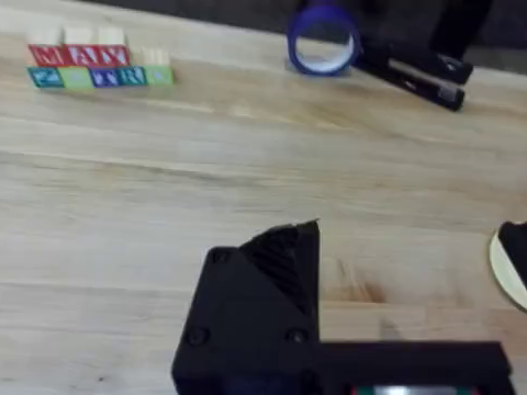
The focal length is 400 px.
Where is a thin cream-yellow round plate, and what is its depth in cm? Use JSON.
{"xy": [506, 275], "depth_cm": 45.3}
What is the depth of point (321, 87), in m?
0.560
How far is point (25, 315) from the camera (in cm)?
33.9
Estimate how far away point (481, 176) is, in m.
0.528
